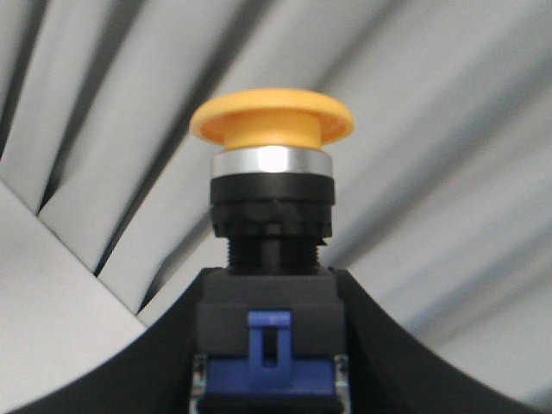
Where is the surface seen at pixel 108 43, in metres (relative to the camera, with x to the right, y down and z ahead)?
(-0.179, -0.167, 0.465)

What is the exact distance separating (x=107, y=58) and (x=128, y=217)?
19.3cm

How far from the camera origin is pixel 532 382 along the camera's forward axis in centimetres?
37.6

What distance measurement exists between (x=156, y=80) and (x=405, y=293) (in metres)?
0.32

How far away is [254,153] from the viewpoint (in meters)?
0.10

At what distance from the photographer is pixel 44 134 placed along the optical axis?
21.15 inches

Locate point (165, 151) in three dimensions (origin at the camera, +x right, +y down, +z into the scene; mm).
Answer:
(-123, -52, 486)

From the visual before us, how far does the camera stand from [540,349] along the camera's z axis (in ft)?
1.20

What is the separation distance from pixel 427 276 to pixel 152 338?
13.88 inches

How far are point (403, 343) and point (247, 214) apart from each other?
0.133ft

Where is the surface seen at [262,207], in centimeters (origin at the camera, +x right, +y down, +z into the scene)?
(-0.2, 0.2, 9.4)

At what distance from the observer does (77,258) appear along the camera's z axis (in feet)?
1.98

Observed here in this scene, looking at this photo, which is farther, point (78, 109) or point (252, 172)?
point (78, 109)

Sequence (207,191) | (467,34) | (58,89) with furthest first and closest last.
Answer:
1. (58,89)
2. (207,191)
3. (467,34)

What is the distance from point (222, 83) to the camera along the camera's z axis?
1.444 feet

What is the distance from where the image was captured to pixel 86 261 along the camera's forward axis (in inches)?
23.66

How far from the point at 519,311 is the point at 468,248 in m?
0.08

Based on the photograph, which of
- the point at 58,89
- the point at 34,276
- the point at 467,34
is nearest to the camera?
the point at 467,34

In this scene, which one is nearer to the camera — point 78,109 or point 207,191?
point 207,191

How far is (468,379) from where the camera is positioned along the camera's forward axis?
0.221 feet

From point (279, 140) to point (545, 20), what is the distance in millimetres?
287

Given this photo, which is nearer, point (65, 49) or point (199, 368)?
point (199, 368)

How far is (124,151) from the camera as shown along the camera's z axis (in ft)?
1.58
